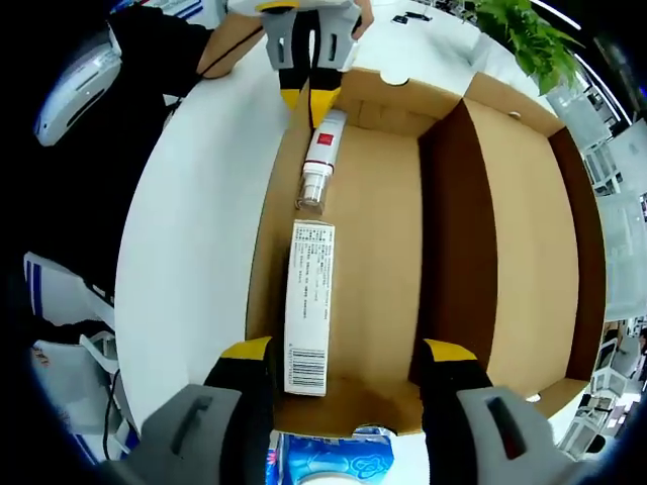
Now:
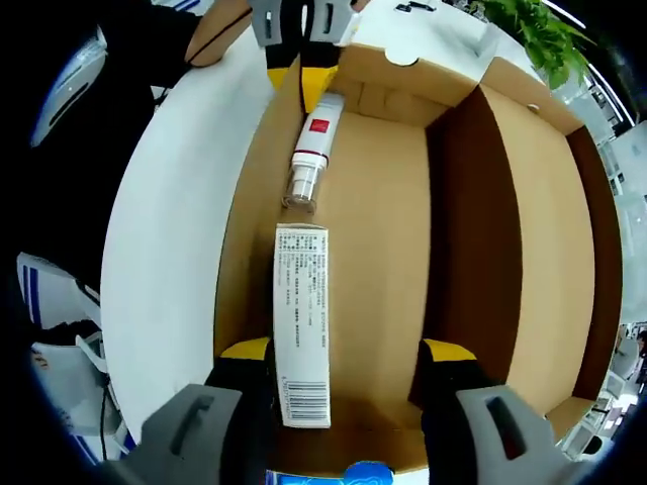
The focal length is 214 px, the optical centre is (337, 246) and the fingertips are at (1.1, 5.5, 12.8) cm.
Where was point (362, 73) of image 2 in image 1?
[361, 92]
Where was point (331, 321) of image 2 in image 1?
[333, 297]
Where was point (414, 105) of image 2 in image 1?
[407, 118]
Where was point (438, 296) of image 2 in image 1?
[430, 288]
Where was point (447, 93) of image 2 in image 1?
[434, 107]
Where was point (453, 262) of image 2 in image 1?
[442, 257]
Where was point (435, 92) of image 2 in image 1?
[424, 107]
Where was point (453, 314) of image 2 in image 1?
[444, 309]
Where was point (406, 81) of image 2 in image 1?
[399, 98]
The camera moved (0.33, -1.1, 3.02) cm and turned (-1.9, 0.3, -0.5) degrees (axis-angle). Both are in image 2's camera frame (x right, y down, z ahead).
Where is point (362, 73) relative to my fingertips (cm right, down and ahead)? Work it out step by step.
Match in image 1: (361, 92)
Lens distortion: too large to triangulate
Depth by eye ≈ 14.3 cm
Right of the camera ≈ 2.2 cm
Down from the camera ≈ -15.5 cm
Offset = (right, down, depth) − fingertips = (2.2, -15.5, 14.3) − (1.1, 5.5, 12.8) = (1.1, -21.0, 1.5) cm
Between the fingers? no
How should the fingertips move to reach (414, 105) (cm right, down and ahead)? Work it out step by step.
Match in image 1: (407, 118)
Lens distortion: too large to triangulate
Depth by eye ≈ 17.3 cm
Right of the camera ≈ 7.9 cm
Down from the camera ≈ -14.5 cm
Offset = (right, down, depth) − fingertips = (7.9, -14.5, 17.3) − (1.1, 5.5, 12.8) = (6.8, -20.0, 4.5) cm
Between the fingers? no
